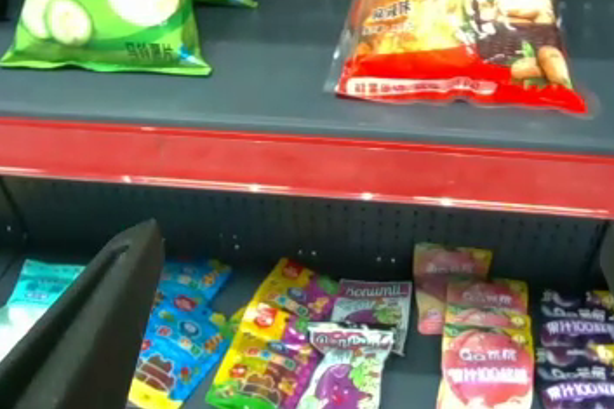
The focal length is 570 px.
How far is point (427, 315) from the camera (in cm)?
77.5
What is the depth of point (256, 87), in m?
0.418
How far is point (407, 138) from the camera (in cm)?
37.1
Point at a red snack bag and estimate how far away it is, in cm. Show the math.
Pixel: (451, 39)
Edges: (345, 29), (559, 29)
Size in the image = 559 - 345 = 214 px
True size ~ 15.0 cm
Depth = focal length * true size / size in the image = 570 * 15.0 / 214 = 40.0 cm
